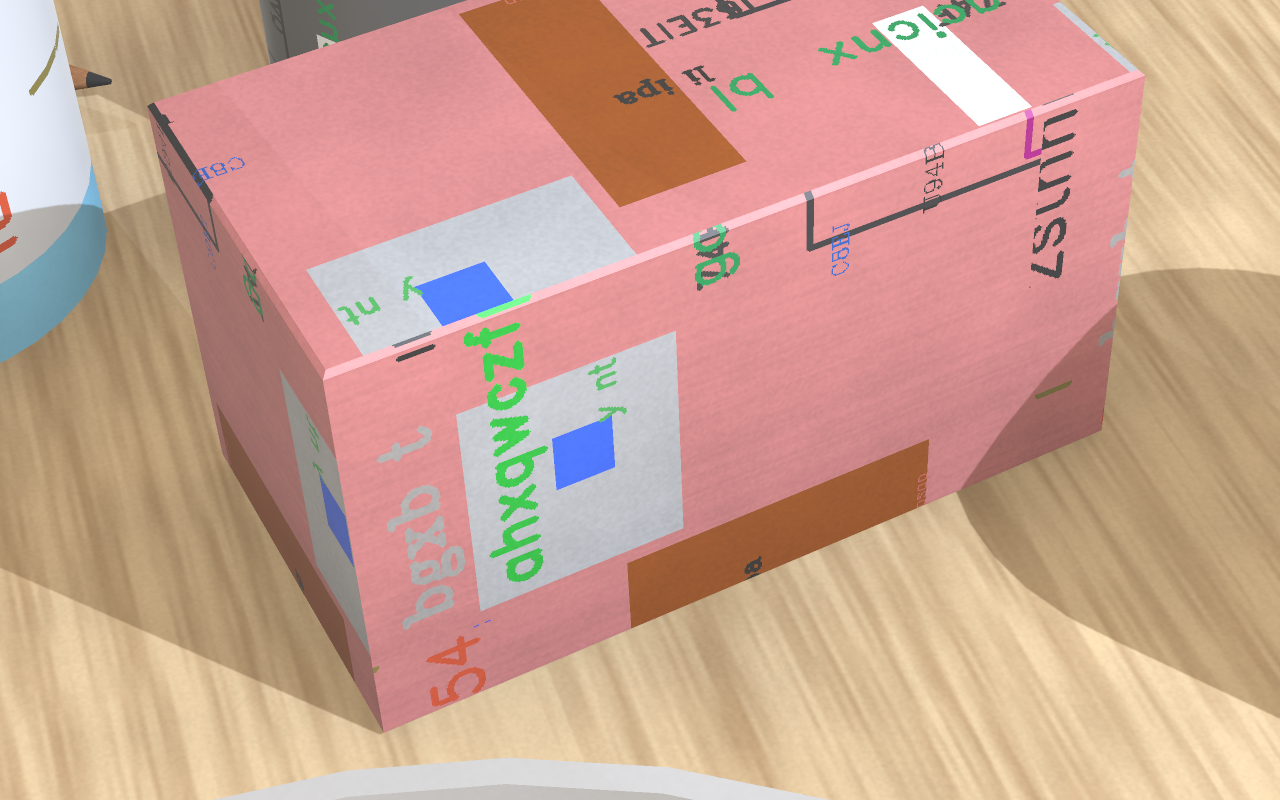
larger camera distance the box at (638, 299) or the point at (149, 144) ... The point at (149, 144)
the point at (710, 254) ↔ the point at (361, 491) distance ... 0.054 m
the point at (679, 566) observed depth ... 0.361 m
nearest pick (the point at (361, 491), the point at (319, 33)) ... The point at (361, 491)
